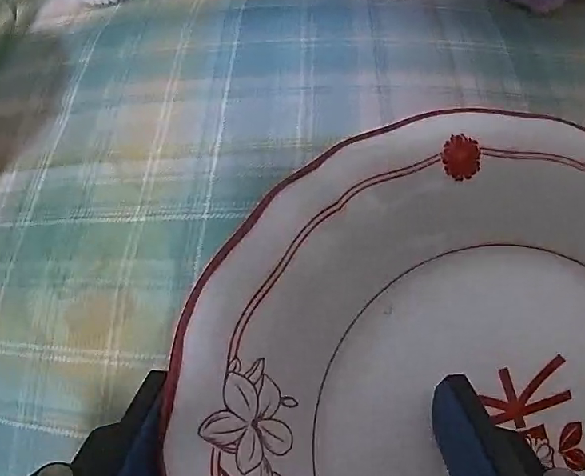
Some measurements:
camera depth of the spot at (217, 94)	19.1 centimeters.
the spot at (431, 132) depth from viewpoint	13.3 centimeters.
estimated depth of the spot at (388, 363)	13.2 centimeters.
